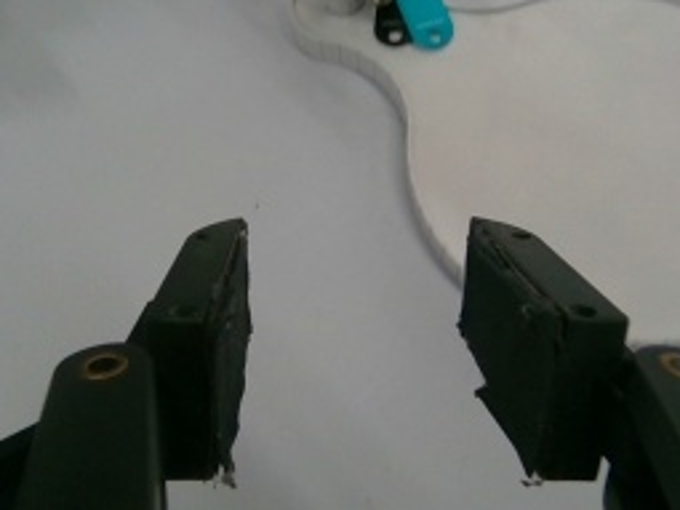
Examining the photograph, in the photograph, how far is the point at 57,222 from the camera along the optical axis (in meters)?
0.281

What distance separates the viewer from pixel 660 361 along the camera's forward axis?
0.233ft

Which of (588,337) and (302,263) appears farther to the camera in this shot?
(302,263)

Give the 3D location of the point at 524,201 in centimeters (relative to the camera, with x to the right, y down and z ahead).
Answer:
(7.6, -2.3, 24.6)

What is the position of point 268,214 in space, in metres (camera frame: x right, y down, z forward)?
(-0.034, -0.019, 0.270)

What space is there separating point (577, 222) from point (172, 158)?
0.190 metres

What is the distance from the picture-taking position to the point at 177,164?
0.285 m

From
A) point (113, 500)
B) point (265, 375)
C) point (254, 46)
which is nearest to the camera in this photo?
point (113, 500)

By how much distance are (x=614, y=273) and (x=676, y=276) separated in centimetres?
2.2

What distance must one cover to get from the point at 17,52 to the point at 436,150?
25.0 centimetres

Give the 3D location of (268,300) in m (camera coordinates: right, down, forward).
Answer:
(-0.032, 0.020, 0.256)

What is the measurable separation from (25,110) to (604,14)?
0.303 m

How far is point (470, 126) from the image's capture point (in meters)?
0.260

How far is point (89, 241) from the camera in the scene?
0.275 metres

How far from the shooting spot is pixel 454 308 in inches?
9.67

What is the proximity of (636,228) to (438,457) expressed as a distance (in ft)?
0.394

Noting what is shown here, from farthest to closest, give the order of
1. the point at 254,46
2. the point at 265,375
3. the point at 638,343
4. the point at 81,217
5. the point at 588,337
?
the point at 254,46 > the point at 81,217 > the point at 265,375 > the point at 638,343 > the point at 588,337

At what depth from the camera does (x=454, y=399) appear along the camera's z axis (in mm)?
234

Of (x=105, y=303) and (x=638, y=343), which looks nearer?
(x=638, y=343)

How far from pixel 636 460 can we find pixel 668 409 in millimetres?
10

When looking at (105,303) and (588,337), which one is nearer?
(588,337)

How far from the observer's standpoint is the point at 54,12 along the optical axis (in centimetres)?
32.9

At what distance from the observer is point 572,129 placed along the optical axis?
0.838 feet
